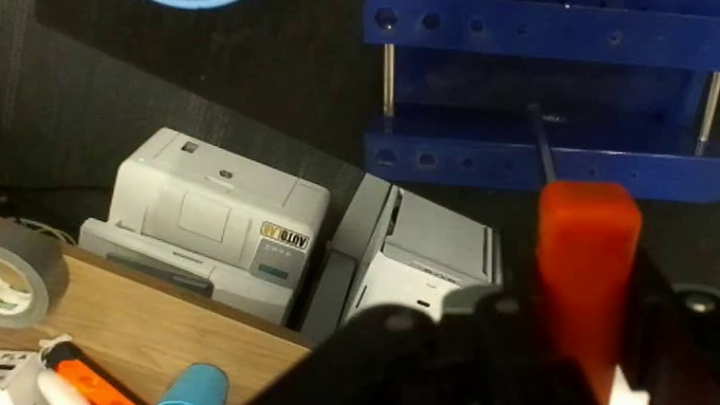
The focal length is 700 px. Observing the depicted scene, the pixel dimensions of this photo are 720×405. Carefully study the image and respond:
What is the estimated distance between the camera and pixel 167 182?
4.503 ft

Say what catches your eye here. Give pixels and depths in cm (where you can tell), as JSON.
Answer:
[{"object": "dark blue rack", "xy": [565, 30]}, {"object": "handle", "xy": [587, 240], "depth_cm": 13.1}]

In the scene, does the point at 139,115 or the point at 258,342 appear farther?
the point at 139,115

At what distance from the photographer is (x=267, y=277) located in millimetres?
1419

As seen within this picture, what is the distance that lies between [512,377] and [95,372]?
918 mm

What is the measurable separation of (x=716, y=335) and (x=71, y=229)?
1.712 metres

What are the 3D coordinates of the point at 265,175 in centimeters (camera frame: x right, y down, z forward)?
(-18.9, -5.2, 146.9)

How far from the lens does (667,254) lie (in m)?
0.448

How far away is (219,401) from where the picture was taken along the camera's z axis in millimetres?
869

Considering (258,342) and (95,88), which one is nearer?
(258,342)

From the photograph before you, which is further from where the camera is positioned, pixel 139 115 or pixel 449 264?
pixel 139 115

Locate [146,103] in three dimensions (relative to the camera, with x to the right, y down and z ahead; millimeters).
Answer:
(-421, -195, 1488)

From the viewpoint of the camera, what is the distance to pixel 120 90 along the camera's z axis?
1484 millimetres

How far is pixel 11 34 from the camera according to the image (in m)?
1.467

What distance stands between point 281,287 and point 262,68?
1008 mm

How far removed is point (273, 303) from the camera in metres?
1.410

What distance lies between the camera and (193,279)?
141.6cm

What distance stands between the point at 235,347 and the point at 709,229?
600mm
